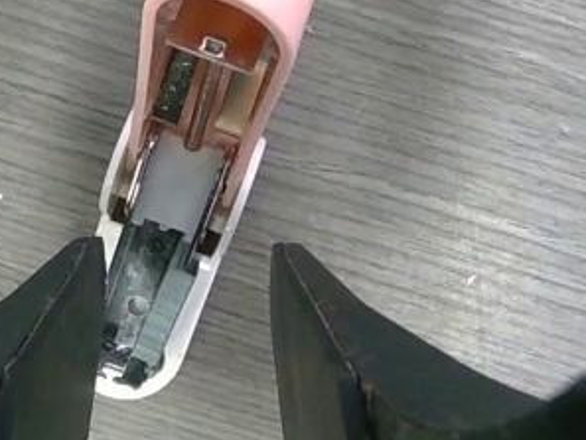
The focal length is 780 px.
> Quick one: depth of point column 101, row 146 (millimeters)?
Roughly 169 millimeters.
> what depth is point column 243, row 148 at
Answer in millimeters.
Roughly 143 millimeters.
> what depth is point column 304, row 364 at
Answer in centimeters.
Roughly 10.1 centimeters.
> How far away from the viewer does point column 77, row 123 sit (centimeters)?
Roughly 16.8 centimeters.
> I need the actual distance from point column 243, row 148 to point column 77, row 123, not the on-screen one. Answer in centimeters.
Roughly 4.6 centimeters.
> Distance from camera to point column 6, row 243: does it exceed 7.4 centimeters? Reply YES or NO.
YES.
